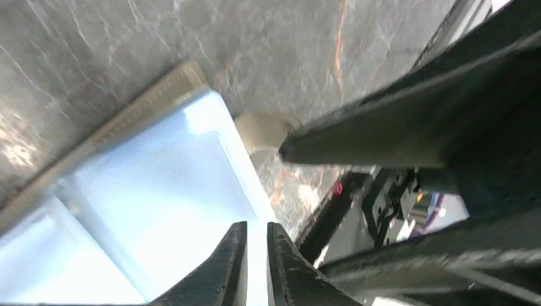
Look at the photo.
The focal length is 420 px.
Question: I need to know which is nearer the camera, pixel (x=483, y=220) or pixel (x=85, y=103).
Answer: Pixel (x=483, y=220)

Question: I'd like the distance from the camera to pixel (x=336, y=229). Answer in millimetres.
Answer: 310 millimeters

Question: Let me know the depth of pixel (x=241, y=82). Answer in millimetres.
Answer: 215 millimeters

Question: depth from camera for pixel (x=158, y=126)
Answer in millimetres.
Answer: 171 millimeters

